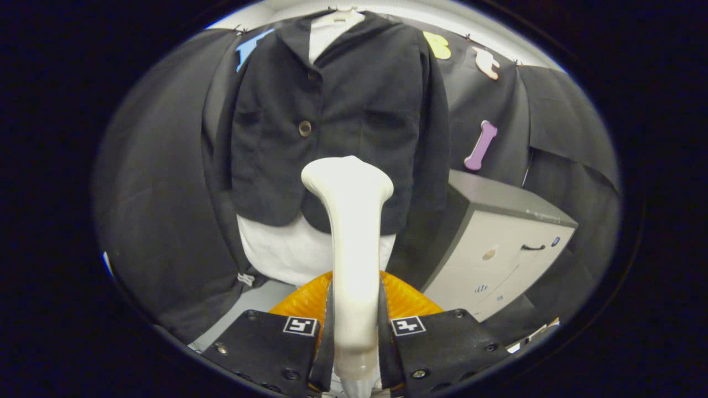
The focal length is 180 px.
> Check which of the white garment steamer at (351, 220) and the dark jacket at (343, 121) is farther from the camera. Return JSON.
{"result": "dark jacket"}
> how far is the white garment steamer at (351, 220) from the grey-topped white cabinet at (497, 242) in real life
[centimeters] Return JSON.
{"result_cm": 35.0}
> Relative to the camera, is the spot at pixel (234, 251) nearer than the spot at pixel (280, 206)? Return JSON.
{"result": false}
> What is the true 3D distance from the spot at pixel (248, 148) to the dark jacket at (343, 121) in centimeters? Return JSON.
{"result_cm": 17.8}
